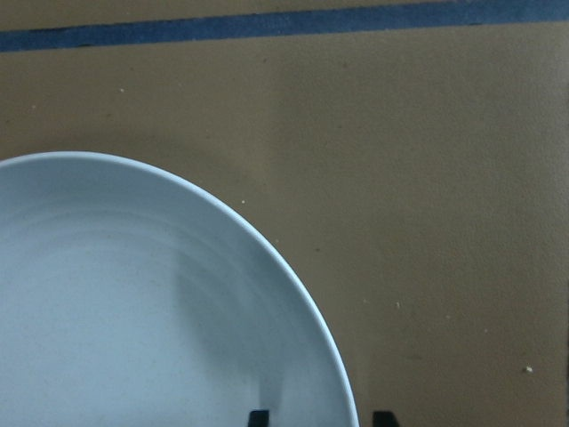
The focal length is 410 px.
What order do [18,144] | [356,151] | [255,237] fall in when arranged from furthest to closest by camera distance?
[18,144]
[356,151]
[255,237]

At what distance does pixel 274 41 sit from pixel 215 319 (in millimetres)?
119

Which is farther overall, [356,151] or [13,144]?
[13,144]

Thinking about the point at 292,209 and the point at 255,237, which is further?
the point at 292,209

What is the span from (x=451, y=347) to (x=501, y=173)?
0.233 feet

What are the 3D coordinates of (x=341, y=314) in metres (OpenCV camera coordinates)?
(0.023, 0.042, 0.169)

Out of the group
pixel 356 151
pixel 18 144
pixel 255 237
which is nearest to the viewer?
pixel 255 237

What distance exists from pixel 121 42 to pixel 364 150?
11.9cm

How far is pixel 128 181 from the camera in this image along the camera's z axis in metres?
0.16

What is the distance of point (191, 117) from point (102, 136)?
43 millimetres

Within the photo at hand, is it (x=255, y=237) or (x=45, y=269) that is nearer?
(x=255, y=237)

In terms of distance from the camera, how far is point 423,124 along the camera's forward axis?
165mm

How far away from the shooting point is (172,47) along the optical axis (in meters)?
0.18

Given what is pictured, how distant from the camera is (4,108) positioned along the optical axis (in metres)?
0.19

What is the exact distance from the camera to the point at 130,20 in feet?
0.60

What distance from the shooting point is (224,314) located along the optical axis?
0.17 m

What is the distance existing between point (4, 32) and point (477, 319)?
0.810ft

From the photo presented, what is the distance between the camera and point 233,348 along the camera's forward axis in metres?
0.17

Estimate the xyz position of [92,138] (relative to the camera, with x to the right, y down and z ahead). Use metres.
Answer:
(-0.088, -0.033, 0.186)

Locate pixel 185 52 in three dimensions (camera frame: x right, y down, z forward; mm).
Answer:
(-44, -70, 180)

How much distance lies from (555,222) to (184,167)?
0.496 feet

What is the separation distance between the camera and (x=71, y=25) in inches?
7.41

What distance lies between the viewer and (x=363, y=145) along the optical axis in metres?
0.17
